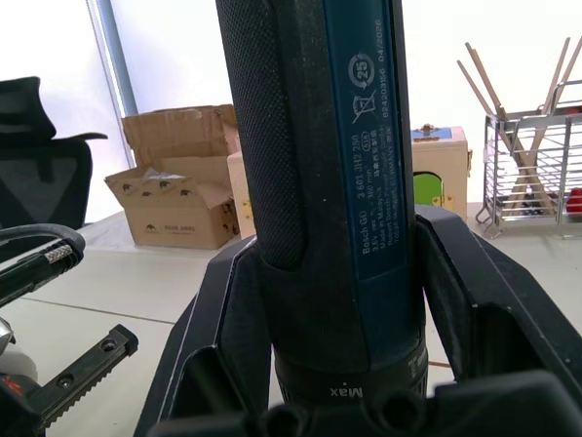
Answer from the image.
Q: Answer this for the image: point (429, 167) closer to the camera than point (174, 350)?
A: No.
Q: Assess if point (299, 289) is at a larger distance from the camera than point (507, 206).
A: No.
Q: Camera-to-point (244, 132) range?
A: It's roughly 2.8 inches from the lens.
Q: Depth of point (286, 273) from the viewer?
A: The depth is 3.0 inches.
